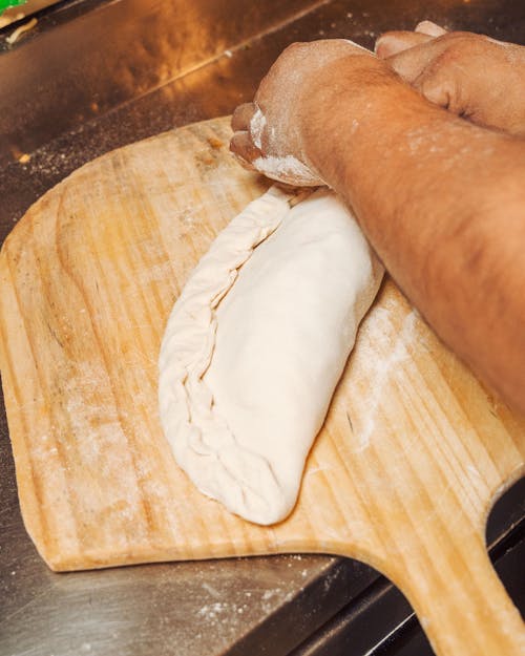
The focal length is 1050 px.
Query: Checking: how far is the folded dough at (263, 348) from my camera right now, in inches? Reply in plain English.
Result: That's 31.9 inches.
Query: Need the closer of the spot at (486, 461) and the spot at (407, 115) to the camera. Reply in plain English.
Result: Pretty sure it's the spot at (407, 115).
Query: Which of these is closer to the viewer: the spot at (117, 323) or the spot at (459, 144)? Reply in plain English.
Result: Should be the spot at (459, 144).
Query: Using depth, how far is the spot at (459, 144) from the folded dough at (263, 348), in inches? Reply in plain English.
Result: approx 9.2 inches
